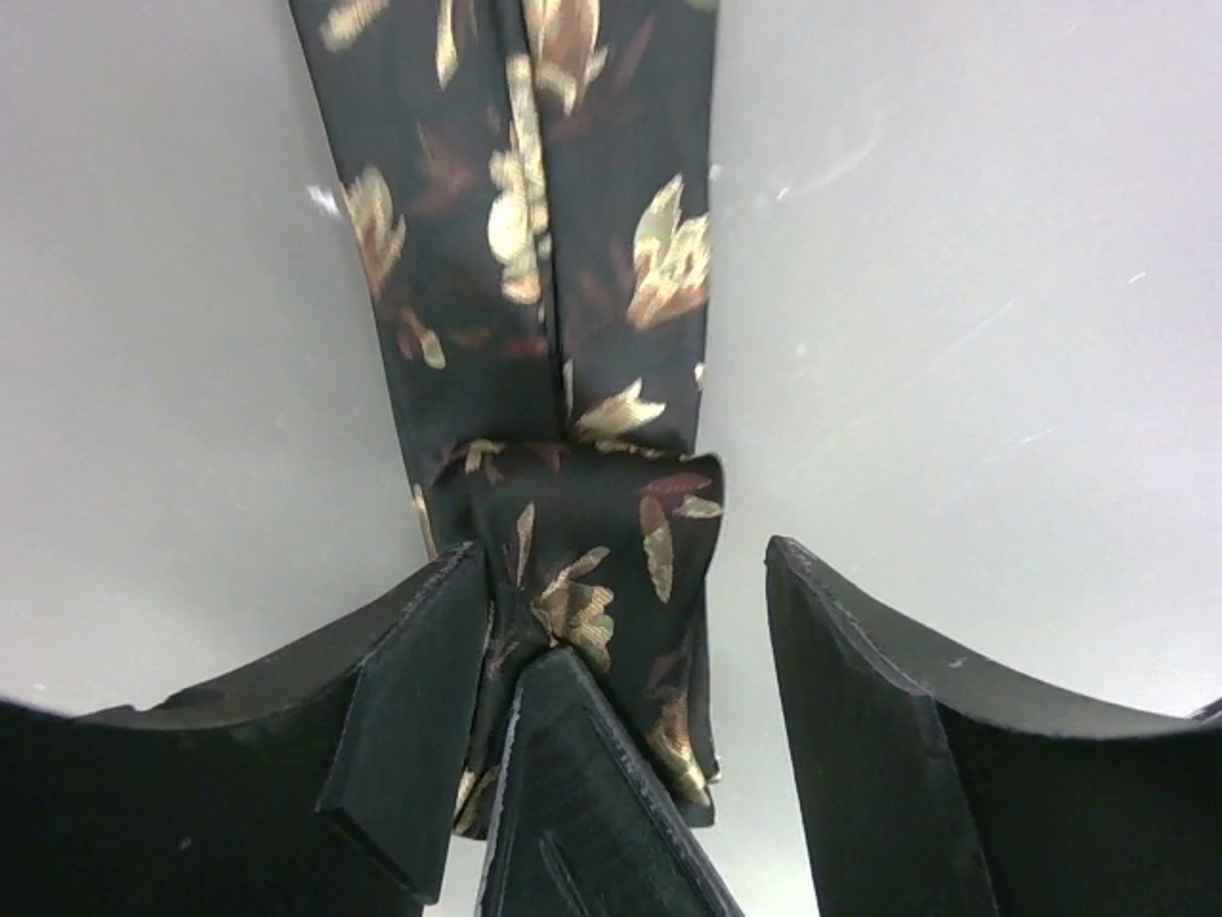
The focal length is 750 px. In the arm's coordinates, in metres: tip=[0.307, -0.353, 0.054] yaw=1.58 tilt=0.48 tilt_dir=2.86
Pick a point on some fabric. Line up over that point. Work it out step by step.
Fabric: at (520, 142)
Going straight down, the gripper lands at: (622, 545)
Error right in the image ≈ -0.016 m
Error up in the image ≈ 0.076 m
Image right, in the arm's axes = (cos(yaw), sin(yaw)) = (cos(1.58), sin(1.58)) = (-0.009, 1.000)
Image up, in the arm's axes = (-sin(yaw), cos(yaw)) = (-1.000, -0.009)
Move = error right * image right + error up * image up = -0.016 * (-0.009, 1.000) + 0.076 * (-1.000, -0.009) = (-0.076, -0.017) m
New position = tip + move = (0.307, -0.353) + (-0.076, -0.017) = (0.231, -0.370) m
Distance to move = sqrt((-0.076)^2 + (-0.017)^2) = 0.078 m
Lined up already (within 0.02 m)? 0.078 >= 0.02, so no
